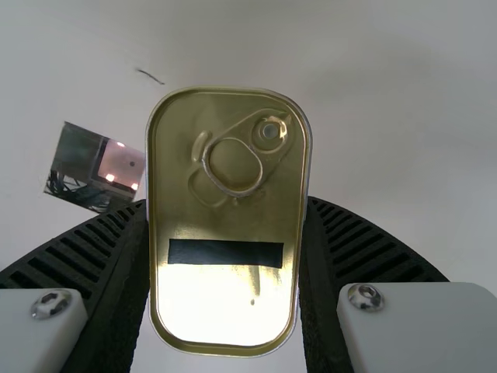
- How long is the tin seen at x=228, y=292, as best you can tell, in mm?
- Roughly 94 millimetres at its longest.
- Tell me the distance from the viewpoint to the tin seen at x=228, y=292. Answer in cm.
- The depth is 10.7 centimetres.
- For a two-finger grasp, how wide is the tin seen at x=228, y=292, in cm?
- It's about 5.3 centimetres across.
